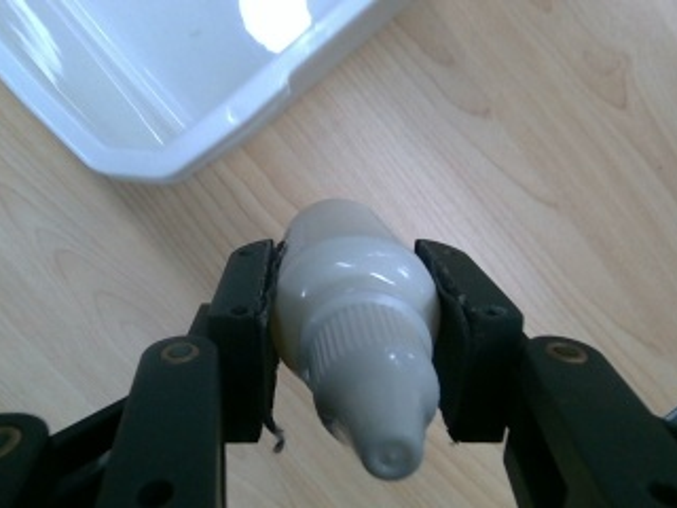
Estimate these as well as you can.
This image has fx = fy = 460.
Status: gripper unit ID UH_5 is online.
Find the depth of the small white bottle located at (356, 318). Tell me briefly.
=> I'd estimate 7.4 centimetres.
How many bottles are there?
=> There is one bottle.
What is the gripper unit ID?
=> The gripper unit ID is UH_5.
What distance separates pixel (333, 354) from the camera? Tell me briefly.
=> Maybe 7.1 centimetres.
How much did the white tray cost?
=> I can't tell the tray's price from a photo.
Which sits further from the lens, pixel (157, 363) or pixel (434, 73)? Tell me briefly.
=> Pixel (434, 73) is farther.
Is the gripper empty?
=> No, it's holding something.
